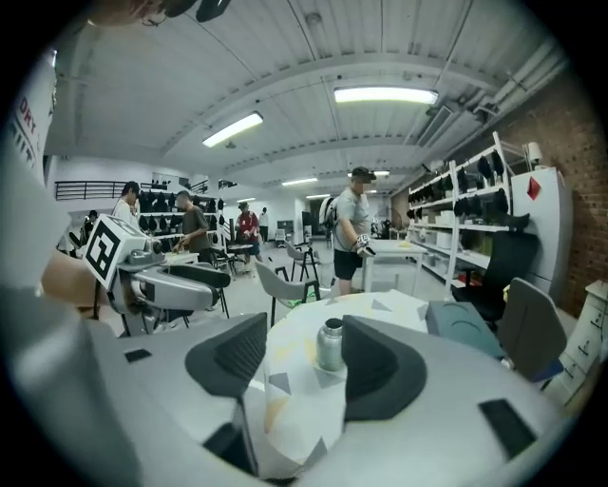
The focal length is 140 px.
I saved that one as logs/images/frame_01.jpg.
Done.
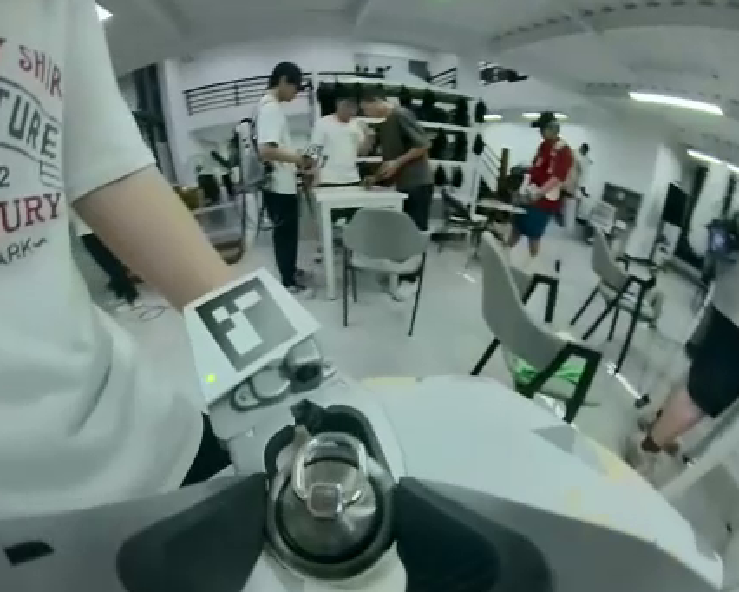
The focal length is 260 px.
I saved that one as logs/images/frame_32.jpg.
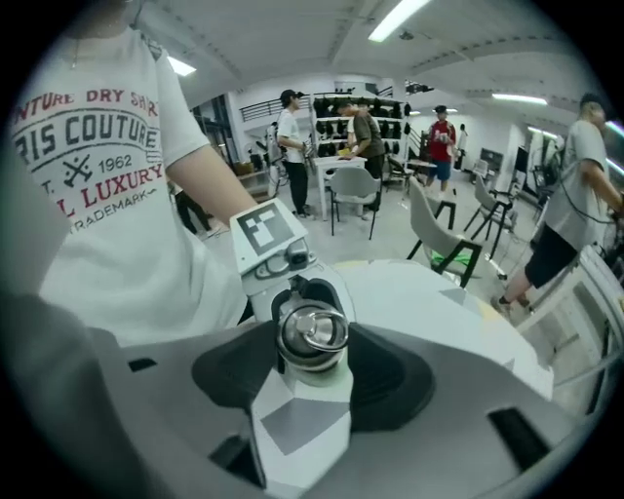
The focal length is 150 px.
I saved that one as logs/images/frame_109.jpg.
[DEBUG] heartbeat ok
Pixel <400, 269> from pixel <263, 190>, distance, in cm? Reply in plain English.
The vector from pixel <400, 269> to pixel <263, 190> has a length of 346.9 centimeters.
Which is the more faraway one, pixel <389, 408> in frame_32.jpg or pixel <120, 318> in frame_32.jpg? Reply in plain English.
Between pixel <120, 318> in frame_32.jpg and pixel <389, 408> in frame_32.jpg, the one that lies farther from the camera is pixel <120, 318> in frame_32.jpg.
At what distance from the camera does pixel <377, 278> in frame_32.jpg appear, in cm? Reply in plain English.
The z-distance from the camera to pixel <377, 278> in frame_32.jpg is 238.7 centimeters.
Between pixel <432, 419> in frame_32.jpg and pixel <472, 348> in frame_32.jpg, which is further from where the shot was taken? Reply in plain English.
Comparing how far pixel <472, 348> in frame_32.jpg and pixel <432, 419> in frame_32.jpg are from the camera, the farther is pixel <472, 348> in frame_32.jpg.
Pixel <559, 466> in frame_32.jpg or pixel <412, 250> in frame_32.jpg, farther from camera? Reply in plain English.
Measured from the camera, the farther of pixel <559, 466> in frame_32.jpg and pixel <412, 250> in frame_32.jpg is pixel <412, 250> in frame_32.jpg.
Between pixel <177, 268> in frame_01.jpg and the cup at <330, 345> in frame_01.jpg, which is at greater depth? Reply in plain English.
Between pixel <177, 268> in frame_01.jpg and the cup at <330, 345> in frame_01.jpg, the greater distance from the camera belongs to the cup at <330, 345> in frame_01.jpg.
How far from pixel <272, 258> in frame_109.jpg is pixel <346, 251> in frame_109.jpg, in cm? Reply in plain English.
Taking depth into account, pixel <346, 251> in frame_109.jpg and pixel <272, 258> in frame_109.jpg are 135.4 centimeters apart.
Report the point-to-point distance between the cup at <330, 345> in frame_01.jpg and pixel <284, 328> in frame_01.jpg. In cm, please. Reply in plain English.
The straight-line distance between the cup at <330, 345> in frame_01.jpg and pixel <284, 328> in frame_01.jpg is 22.3 centimeters.
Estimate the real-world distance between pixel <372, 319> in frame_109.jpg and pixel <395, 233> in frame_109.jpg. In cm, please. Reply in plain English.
The segment joining pixel <372, 319> in frame_109.jpg and pixel <395, 233> in frame_109.jpg has a length of 165.6 centimeters.
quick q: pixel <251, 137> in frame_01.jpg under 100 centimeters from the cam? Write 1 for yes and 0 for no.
0
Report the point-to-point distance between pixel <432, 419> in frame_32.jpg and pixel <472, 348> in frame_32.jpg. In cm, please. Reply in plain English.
Straight-line distance, pixel <432, 419> in frame_32.jpg to pixel <472, 348> in frame_32.jpg: 142.7 centimeters.
